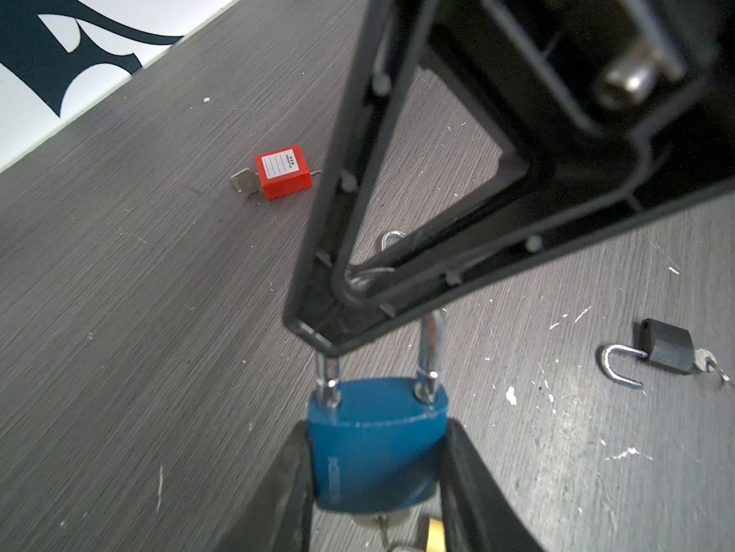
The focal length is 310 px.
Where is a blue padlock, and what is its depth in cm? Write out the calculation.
Pixel: (377, 423)
Edge pixels: (307, 415), (447, 410)
Size in the image = √((447 - 307)² + (415 - 410)²) = 140 px
Real size ≈ 3.6 cm
Distance from the camera = focal length × real size / size in the image = 310 × 3.6 / 140 = 8.0 cm
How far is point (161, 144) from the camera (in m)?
0.338
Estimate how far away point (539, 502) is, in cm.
19.8
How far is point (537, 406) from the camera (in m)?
0.223
